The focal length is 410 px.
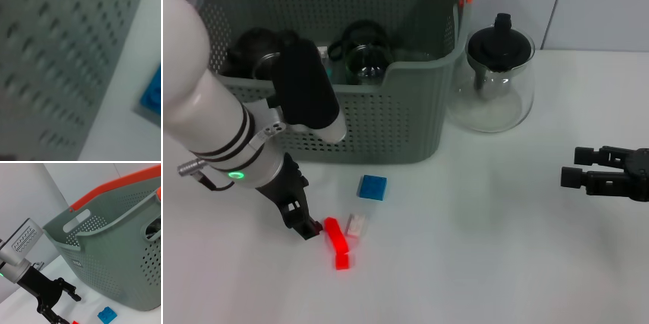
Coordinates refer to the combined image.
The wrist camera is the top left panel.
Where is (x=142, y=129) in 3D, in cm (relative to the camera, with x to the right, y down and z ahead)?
(3.2, 2.6, 21.4)

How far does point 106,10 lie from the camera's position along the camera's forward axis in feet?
0.529

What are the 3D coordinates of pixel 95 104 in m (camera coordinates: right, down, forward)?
(0.007, 0.012, 0.197)

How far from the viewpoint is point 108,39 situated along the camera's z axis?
0.580 feet

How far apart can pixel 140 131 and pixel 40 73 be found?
0.350 feet

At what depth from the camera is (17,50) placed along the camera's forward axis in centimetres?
10.2

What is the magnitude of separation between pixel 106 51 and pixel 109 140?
0.058m

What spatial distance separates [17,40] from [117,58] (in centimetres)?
11.7

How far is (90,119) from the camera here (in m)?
0.199

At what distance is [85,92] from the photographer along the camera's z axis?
0.562ft

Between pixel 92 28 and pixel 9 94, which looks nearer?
pixel 9 94

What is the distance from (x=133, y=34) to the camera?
0.745 feet

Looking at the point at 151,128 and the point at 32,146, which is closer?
the point at 32,146

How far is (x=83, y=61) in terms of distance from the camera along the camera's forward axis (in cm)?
15.3

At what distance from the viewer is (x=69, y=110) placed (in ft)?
0.520

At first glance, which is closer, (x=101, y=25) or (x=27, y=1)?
(x=27, y=1)

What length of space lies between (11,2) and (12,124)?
39 millimetres
